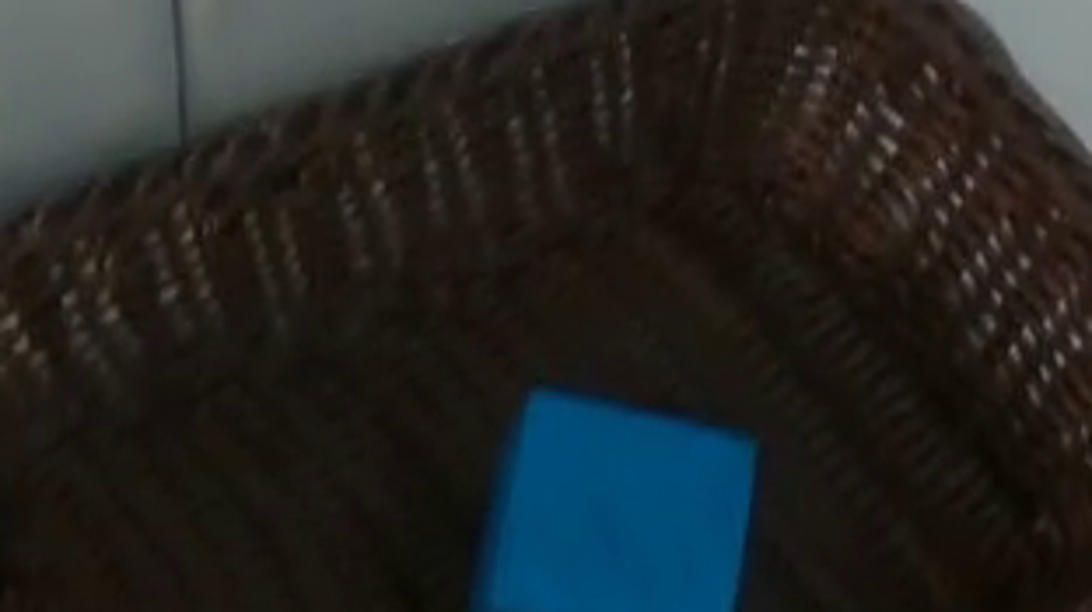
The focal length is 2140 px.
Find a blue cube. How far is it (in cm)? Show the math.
Position in the image: (624, 505)
Edge pixels: (491, 526), (741, 576)
Span in the image = √((741 - 491)² + (576 - 526)²) = 255 px
True span ≈ 5.2 cm
Distance from the camera = focal length · true span / span in the image = 2140 · 5.2 / 255 = 43.6 cm
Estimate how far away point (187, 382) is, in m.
0.514
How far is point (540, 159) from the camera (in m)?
0.526
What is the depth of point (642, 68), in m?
0.524
